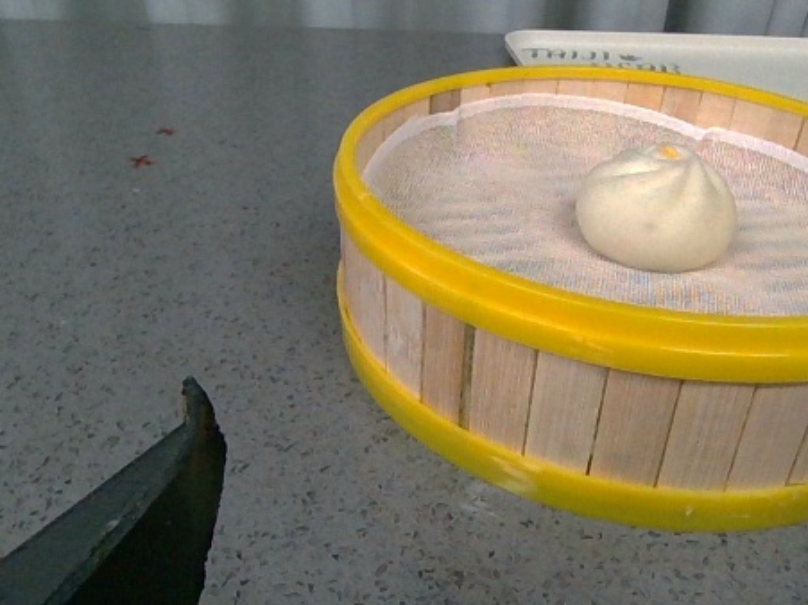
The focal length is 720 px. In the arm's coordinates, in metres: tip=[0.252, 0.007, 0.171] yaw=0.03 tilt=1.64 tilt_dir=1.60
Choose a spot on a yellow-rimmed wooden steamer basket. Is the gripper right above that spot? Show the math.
Yellow-rimmed wooden steamer basket: pixel (595, 392)
Going straight down, the gripper lands: below the picture
Error right in the picture ≈ 0.028 m
Error up in the picture ≈ 0.065 m
Picture right, in the arm's axes = (cos(yaw), sin(yaw)) = (cos(0.03), sin(0.03)) = (1.000, 0.030)
Picture up, in the arm's axes = (-sin(yaw), cos(yaw)) = (-0.030, 1.000)
Move = error right · picture right + error up · picture up = 0.028 · (1.000, 0.030) + 0.065 · (-0.030, 1.000) = (0.026, 0.066) m
Goal = tip + move = (0.252, 0.007) + (0.026, 0.066) = (0.278, 0.073) m
Length of the move = √(0.026² + 0.066²) = 0.071 m
Lined up (within 0.02 m)? 0.071 ≥ 0.02, so no
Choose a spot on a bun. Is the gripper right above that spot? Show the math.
Bun: pixel (656, 206)
Going straight down, the gripper lands: below the picture
Error right in the picture ≈ 0.064 m
Error up in the picture ≈ 0.154 m
Picture right, in the arm's axes = (cos(yaw), sin(yaw)) = (cos(0.03), sin(0.03)) = (1.000, 0.030)
Picture up, in the arm's axes = (-sin(yaw), cos(yaw)) = (-0.030, 1.000)
Move = error right · picture right + error up · picture up = 0.064 · (1.000, 0.030) + 0.154 · (-0.030, 1.000) = (0.059, 0.156) m
Goal = tip + move = (0.252, 0.007) + (0.059, 0.156) = (0.311, 0.163) m
Length of the move = √(0.059² + 0.156²) = 0.167 m
Lined up (within 0.02 m)? 0.167 ≥ 0.02, so no
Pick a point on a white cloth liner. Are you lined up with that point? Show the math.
White cloth liner: pixel (470, 188)
Going straight down, the gripper lands: below the picture
Error right in the picture ≈ 0.001 m
Error up in the picture ≈ 0.214 m
Picture right, in the arm's axes = (cos(yaw), sin(yaw)) = (cos(0.03), sin(0.03)) = (1.000, 0.030)
Picture up, in the arm's axes = (-sin(yaw), cos(yaw)) = (-0.030, 1.000)
Move = error right · picture right + error up · picture up = 0.001 · (1.000, 0.030) + 0.214 · (-0.030, 1.000) = (-0.005, 0.214) m
Goal = tip + move = (0.252, 0.007) + (-0.005, 0.214) = (0.247, 0.221) m
Length of the move = √((-0.005)² + 0.214²) = 0.214 m
Lined up (within 0.02 m)? 0.214 ≥ 0.02, so no
